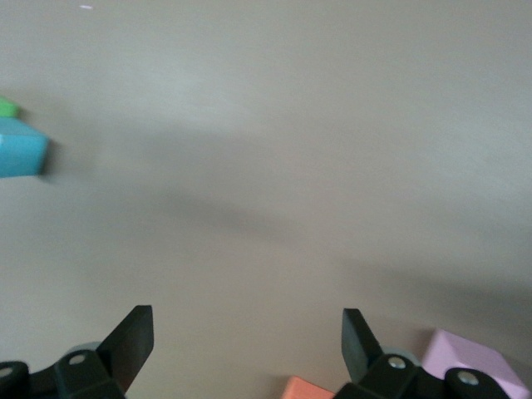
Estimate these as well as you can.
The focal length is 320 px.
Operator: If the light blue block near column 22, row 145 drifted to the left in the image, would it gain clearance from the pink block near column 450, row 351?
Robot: Yes.
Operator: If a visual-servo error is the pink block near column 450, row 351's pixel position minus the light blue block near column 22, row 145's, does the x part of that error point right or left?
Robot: Right.
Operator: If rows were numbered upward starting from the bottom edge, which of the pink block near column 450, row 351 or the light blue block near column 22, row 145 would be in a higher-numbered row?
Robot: The light blue block.
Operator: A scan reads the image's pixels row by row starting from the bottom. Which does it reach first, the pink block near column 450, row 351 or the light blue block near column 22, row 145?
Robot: The pink block.
